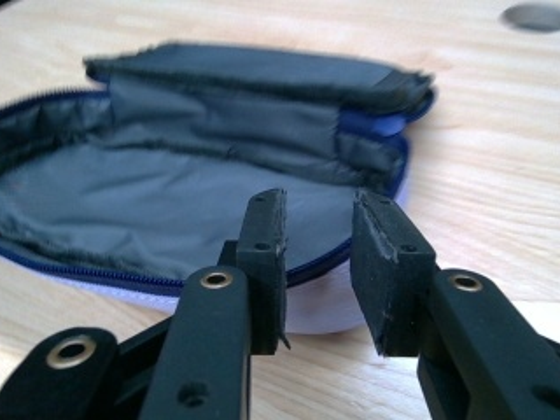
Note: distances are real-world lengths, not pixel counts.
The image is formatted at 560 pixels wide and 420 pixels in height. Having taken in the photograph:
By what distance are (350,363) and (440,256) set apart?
0.209ft

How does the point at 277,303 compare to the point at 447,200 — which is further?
the point at 447,200

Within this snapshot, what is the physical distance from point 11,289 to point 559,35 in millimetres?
384

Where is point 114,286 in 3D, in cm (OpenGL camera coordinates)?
(-5.6, -2.6, -13.0)

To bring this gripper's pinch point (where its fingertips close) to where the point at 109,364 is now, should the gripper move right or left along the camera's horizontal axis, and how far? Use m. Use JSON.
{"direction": "left", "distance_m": 0.036}

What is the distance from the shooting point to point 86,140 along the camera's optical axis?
0.241 m

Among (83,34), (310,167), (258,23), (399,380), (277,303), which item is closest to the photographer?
(277,303)

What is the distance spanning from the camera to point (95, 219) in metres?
0.202

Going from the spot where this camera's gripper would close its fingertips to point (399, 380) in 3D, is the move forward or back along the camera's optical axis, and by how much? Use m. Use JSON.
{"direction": "forward", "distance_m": 0.028}

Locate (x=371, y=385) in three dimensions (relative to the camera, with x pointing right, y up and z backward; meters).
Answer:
(0.034, -0.065, -0.140)

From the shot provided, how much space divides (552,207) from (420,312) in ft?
0.479

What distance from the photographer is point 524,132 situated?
0.700 feet

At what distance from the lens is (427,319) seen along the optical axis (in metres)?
0.075

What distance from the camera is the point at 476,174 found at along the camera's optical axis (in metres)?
0.198

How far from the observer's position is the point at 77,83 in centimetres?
31.1

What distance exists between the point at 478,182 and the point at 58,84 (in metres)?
0.321

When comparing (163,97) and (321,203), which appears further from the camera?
(163,97)

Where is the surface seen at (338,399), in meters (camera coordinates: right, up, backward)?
(0.022, -0.070, -0.139)

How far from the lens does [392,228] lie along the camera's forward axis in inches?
3.29

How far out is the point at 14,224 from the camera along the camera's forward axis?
0.200 meters

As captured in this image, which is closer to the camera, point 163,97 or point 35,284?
point 35,284

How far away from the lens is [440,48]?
279mm

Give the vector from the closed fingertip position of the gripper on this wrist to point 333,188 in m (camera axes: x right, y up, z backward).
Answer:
(0.016, 0.018, -0.085)

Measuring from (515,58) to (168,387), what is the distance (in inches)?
12.00

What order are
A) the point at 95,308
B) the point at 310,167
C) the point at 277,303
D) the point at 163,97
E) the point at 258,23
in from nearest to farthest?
the point at 277,303 → the point at 95,308 → the point at 310,167 → the point at 163,97 → the point at 258,23

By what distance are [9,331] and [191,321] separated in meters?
0.162

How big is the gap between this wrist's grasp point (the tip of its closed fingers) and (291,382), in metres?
0.068
